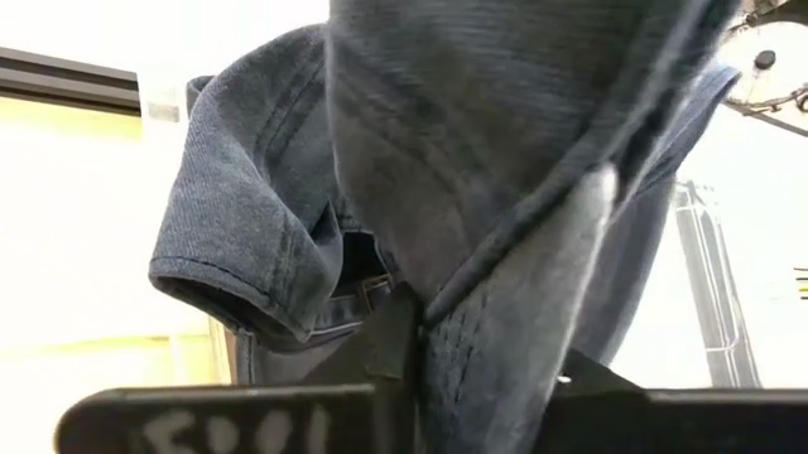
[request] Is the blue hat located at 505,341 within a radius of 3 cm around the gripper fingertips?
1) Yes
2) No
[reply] 2
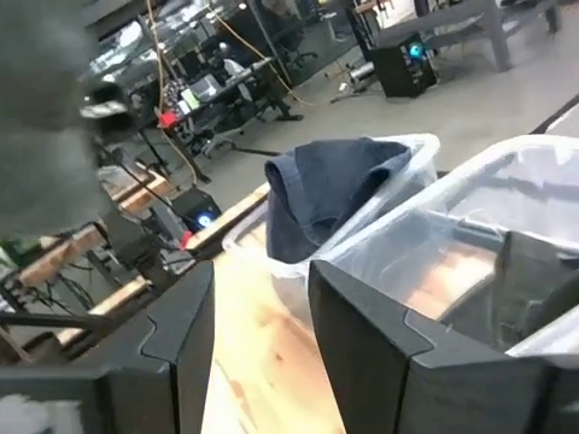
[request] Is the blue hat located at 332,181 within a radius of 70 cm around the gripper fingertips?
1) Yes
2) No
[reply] 1
